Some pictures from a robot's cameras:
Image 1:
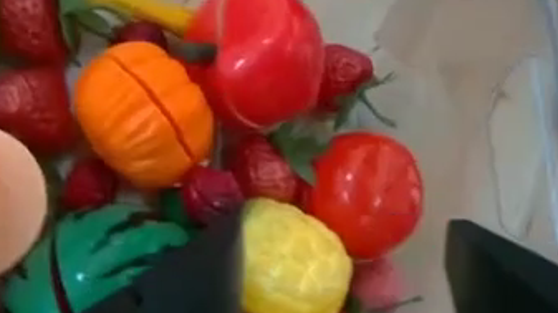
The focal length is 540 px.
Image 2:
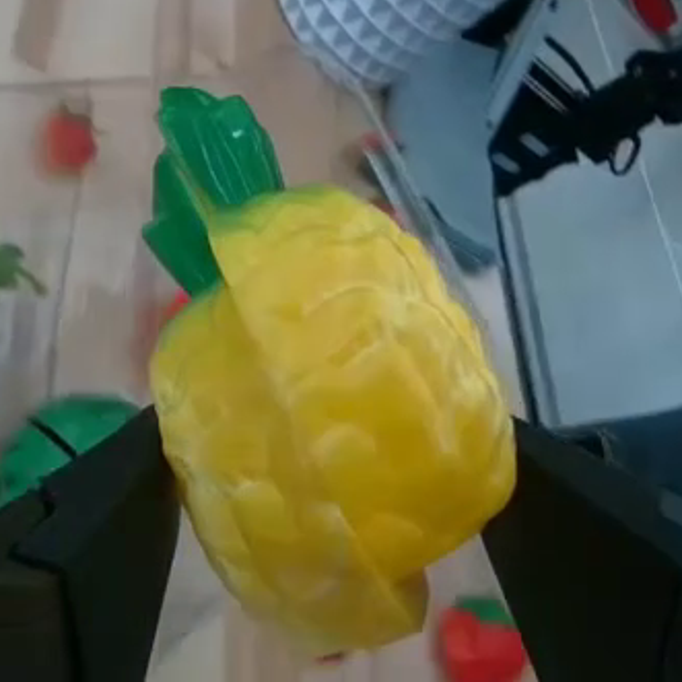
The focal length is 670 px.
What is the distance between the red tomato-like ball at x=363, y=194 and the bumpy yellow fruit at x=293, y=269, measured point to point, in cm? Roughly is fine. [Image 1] 4
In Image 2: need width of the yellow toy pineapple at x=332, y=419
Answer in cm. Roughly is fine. 4
